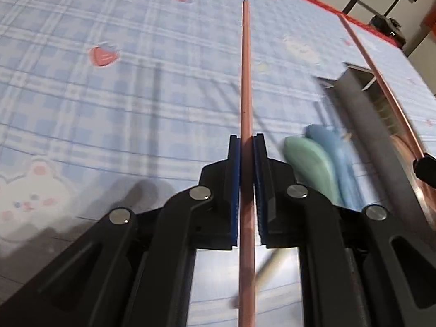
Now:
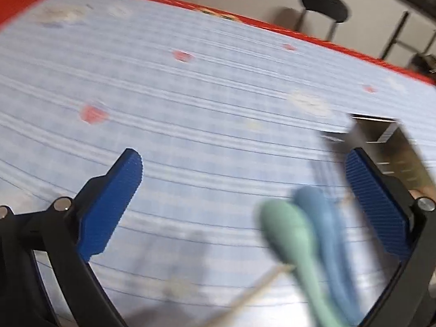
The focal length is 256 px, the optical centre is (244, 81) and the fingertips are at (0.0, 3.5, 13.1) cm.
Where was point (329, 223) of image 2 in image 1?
[342, 159]
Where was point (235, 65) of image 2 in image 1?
[231, 9]
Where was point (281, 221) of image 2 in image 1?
[307, 157]
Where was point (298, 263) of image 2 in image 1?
[326, 195]
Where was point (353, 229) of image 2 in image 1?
[356, 165]
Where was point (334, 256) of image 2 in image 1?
[349, 189]
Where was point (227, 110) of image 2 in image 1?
[234, 52]
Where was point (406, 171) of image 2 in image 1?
[386, 119]
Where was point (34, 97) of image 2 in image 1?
[31, 43]
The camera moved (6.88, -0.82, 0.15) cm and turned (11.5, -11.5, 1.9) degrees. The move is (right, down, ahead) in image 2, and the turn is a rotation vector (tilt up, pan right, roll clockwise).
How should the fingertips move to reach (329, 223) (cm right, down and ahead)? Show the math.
Match in image 1: (342, 159)
Lens distortion: significant, but it mostly cancels in the depth
Corrected for the turn = (342, 159) rotated by (-11.5, 11.5, -1.9) degrees = (424, 228)
Shift in x = 424 - 329 = 95 px
Pixels from centre = 424 - 244 = 180 px
Depth = (focal length * move right - pixels from centre * move ahead) / shift = (256 * 6.88 - 180 * 0.15) / 95 = (1761.28 - 27) / 95 = 1734.28 / 95 = 18.3 cm
Right of the camera: about 7.2 cm
Down from the camera: about 12.0 cm
From the fingertips = (right, down, depth) - fingertips = (7.2, 12.0, 18.3) - (0.0, 3.5, 13.1) = (7.2, 8.5, 5.2) cm
Is that point where the fingertips would close? no
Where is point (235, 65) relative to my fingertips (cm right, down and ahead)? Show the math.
Match in image 1: (231, 9)
Lens distortion: small
Corrected for the turn = (231, 9) rotated by (-11.5, 11.5, -1.9) degrees = (281, 62)
Shift in x = 281 - 235 = 46 px
Pixels from centre = 281 - 244 = 37 px
Depth = (focal length * move right - pixels from centre * move ahead) / shift = (256 * 6.88 - 37 * 0.15) / 46 = (1761.28 - 5.55) / 46 = 1755.73 / 46 = 38.2 cm
Right of the camera = (x - centre x) * depth / focal length = (235 - 244) * 38.2 / 256 = -1.3 cm
Down from the camera = (y - centre y) * depth / focal length = (65 - 81) * 38.2 / 256 = -2.4 cm
From the fingertips = (right, down, depth) - fingertips = (-1.3, -2.4, 38.2) - (0.0, 3.5, 13.1) = (-1.3, -5.9, 25.1) cm
Is that point where the fingertips would close? no
